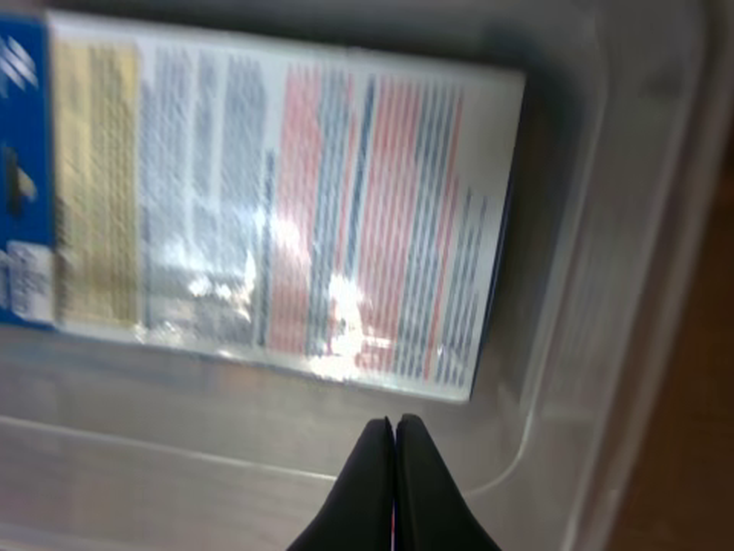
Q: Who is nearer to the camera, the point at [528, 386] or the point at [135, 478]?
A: the point at [528, 386]
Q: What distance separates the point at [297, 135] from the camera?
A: 14 cm
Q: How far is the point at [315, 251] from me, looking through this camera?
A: 15 cm
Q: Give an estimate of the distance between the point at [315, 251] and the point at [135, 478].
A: 14 cm
